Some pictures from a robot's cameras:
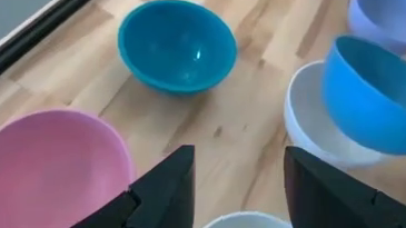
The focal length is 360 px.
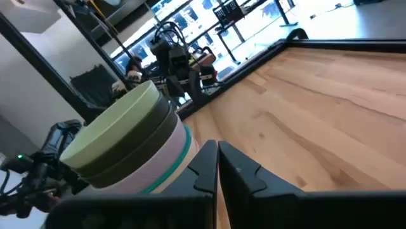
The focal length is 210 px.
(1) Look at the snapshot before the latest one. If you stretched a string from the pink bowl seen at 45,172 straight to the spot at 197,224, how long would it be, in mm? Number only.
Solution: 185
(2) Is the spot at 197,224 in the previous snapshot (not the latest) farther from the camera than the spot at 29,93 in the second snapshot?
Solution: no
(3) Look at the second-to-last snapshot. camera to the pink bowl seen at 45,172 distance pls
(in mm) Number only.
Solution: 411
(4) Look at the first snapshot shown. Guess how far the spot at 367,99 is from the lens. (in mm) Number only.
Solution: 357
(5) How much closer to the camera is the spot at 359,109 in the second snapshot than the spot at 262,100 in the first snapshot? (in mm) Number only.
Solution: 235
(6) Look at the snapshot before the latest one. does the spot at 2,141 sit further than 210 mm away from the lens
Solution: yes
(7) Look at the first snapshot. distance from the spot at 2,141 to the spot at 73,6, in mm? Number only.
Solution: 280
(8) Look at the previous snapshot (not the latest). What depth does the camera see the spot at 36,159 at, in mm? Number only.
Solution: 403
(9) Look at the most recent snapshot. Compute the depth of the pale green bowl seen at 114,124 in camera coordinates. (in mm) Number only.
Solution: 210
